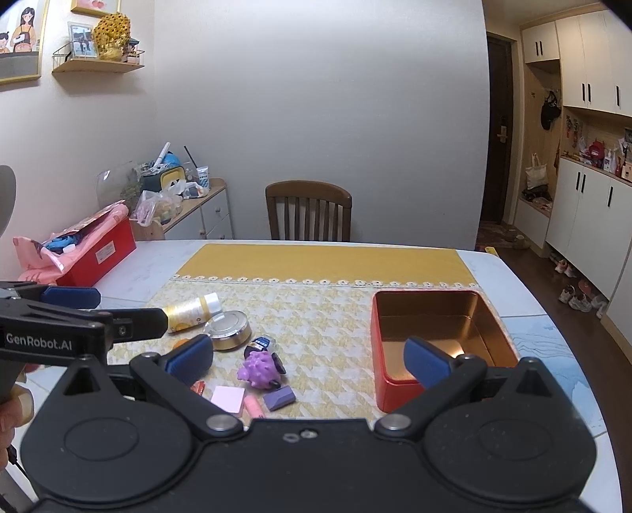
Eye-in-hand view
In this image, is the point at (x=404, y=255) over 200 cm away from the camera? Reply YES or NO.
NO
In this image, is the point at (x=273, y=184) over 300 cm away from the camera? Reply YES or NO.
NO
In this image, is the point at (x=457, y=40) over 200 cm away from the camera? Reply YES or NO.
NO
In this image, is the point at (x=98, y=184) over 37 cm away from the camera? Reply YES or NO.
YES
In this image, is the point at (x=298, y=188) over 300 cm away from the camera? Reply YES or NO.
NO
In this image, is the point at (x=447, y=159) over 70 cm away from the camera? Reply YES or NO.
YES
